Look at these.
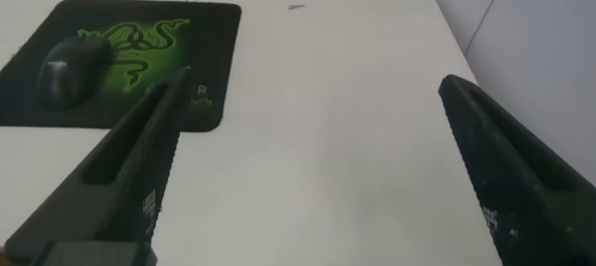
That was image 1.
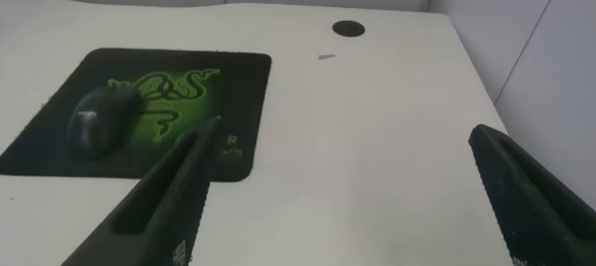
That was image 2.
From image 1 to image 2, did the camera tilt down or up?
up
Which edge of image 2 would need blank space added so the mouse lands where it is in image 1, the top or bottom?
bottom
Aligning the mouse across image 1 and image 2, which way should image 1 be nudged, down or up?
down
